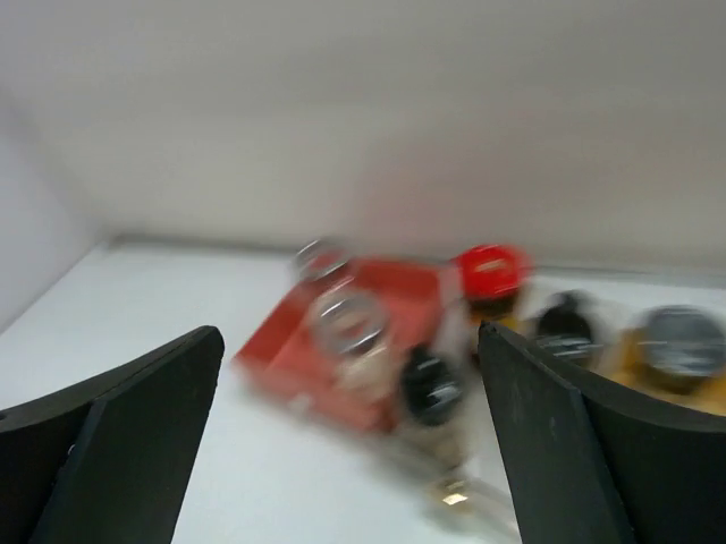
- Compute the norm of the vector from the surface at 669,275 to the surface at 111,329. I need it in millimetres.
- My estimate is 774 millimeters.
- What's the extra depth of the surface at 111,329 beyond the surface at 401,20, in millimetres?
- Close to 253 millimeters.
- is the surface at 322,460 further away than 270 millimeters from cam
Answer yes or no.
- yes
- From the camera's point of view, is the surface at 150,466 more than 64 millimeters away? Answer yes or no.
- yes
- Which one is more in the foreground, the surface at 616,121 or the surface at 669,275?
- The surface at 616,121 is nearer.
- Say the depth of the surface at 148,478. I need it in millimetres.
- 101 millimeters or so.
